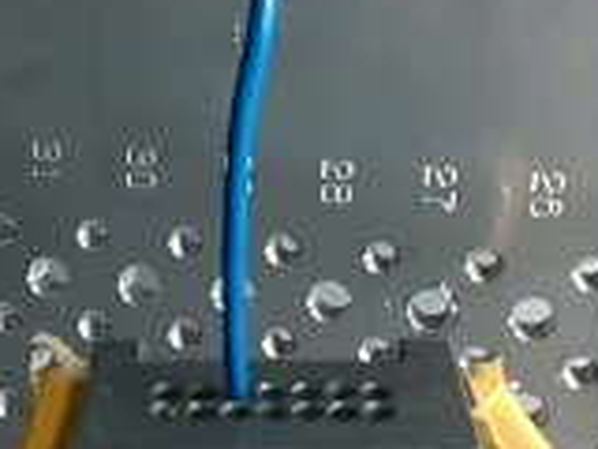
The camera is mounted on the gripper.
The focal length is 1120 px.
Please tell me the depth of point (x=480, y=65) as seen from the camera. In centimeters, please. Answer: 21.1 cm
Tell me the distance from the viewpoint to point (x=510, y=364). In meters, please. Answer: 0.224 m
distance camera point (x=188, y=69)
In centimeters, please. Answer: 22.0 cm
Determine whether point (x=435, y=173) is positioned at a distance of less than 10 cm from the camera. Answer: no
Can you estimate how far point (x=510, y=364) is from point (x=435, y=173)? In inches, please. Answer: 1.6 in
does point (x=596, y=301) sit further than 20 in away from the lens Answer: no
